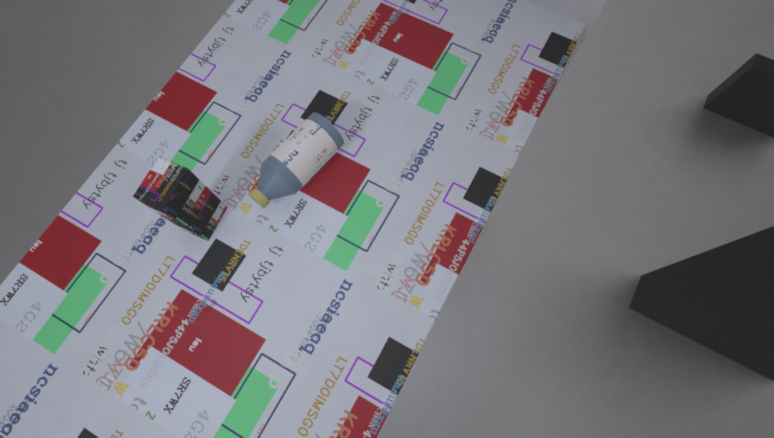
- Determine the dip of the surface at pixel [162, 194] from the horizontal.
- 0 deg
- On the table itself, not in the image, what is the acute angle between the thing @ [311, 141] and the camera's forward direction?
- 42 deg
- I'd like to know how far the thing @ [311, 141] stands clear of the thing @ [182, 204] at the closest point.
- 4.2 cm
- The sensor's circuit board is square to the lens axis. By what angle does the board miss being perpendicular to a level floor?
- 72 deg
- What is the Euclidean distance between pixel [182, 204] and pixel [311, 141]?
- 19.3 cm
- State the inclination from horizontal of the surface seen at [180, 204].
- 90 deg
